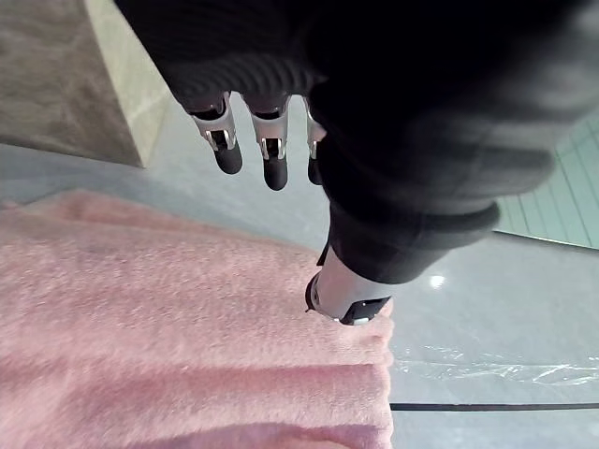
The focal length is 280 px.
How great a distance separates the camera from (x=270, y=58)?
0.07 m

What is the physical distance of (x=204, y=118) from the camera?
12.2 centimetres

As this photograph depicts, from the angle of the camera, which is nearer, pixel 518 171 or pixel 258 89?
pixel 518 171

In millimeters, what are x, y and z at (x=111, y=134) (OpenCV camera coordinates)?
(-189, -98, 270)

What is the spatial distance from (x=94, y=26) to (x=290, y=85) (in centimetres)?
20.7

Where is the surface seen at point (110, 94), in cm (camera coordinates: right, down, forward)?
(-16.5, -11.9, 23.3)

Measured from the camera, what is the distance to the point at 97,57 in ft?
0.67

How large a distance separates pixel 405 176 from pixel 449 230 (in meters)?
0.02

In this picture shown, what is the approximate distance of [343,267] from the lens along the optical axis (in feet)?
0.31

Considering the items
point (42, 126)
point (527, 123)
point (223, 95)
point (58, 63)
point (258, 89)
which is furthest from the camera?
point (42, 126)

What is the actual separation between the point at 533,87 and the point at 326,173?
4.1cm

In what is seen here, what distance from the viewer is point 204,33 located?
0.06m

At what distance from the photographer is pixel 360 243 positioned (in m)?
0.08

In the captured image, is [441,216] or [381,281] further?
[381,281]

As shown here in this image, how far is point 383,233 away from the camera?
0.07 metres

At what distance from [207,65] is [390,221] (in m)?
0.06

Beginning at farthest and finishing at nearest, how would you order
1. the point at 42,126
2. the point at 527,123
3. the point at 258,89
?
the point at 42,126 > the point at 258,89 > the point at 527,123

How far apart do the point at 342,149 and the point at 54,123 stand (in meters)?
0.33

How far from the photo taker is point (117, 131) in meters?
0.27

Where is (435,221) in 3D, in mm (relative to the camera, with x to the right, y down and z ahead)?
(29, -3, 63)

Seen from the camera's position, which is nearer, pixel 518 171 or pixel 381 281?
pixel 518 171

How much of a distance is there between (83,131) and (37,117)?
3.8 cm

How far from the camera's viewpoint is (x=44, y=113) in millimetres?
252
